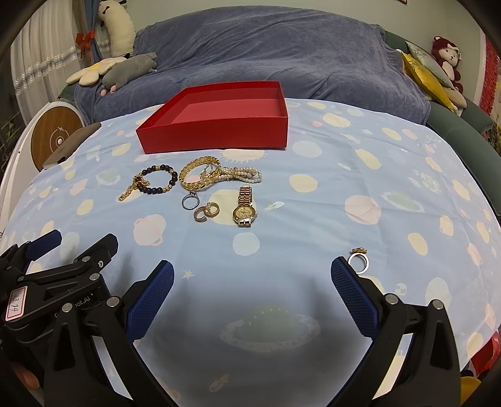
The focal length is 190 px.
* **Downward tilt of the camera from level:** 49 degrees
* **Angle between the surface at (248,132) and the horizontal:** 89 degrees
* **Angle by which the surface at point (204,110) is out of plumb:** 89 degrees
